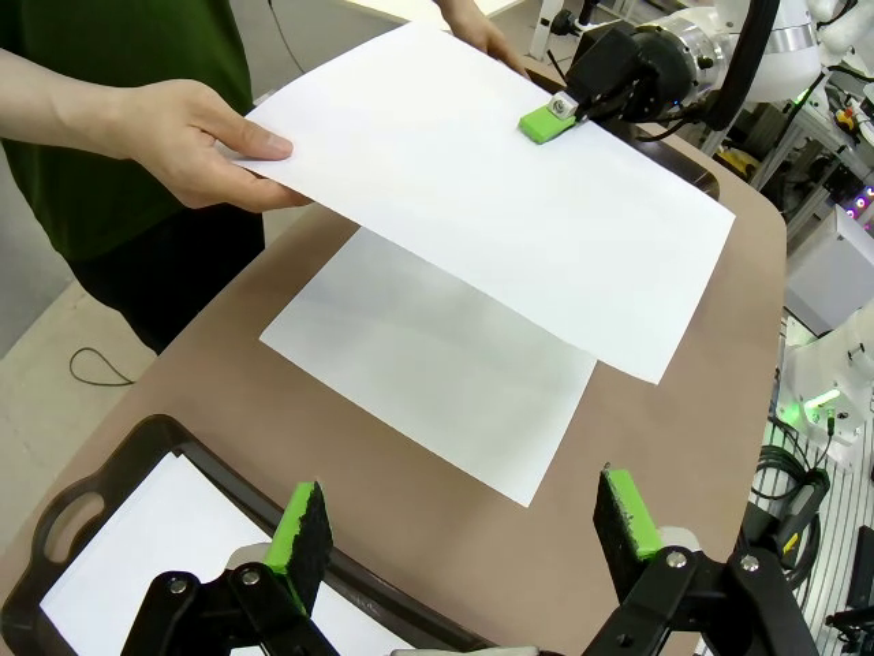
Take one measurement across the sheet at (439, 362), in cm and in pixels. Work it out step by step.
Physical size: about 29.4 cm
Edges: (307, 285), (563, 434)
Size in pixels = sqrt((563 - 307)^2 + (434 - 285)^2) = 296 px
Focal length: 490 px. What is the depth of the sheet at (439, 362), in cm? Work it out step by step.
Depth = focal length * physical size / size in pixels = 490 * 29.4 / 296 = 48.7 cm
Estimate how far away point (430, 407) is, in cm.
45.0
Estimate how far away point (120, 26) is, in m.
0.331
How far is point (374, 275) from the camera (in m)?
0.510
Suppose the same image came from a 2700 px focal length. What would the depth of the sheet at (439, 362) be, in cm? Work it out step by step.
Depth = focal length * physical size / size in pixels = 2700 * 29.4 / 296 = 268.2 cm
